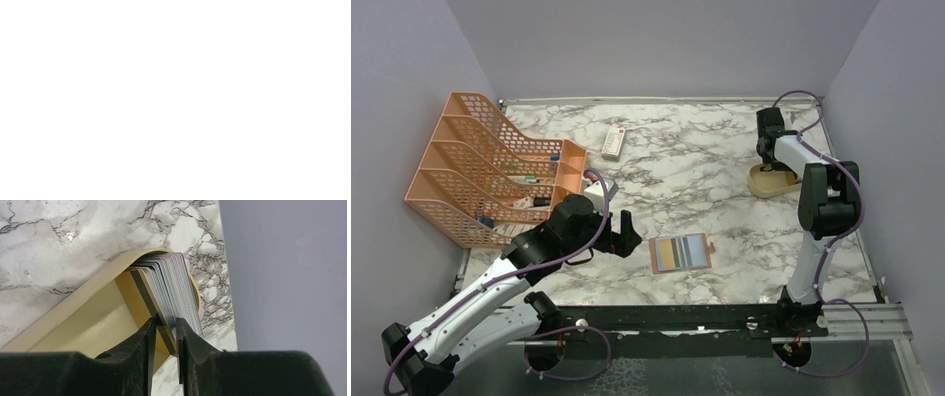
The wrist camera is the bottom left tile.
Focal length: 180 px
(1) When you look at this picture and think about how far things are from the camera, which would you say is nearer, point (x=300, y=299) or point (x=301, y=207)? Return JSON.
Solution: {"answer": "point (x=301, y=207)"}
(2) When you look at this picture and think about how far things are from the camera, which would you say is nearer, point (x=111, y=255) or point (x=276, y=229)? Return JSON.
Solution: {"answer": "point (x=111, y=255)"}
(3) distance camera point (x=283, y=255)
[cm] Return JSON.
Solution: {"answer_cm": 25}
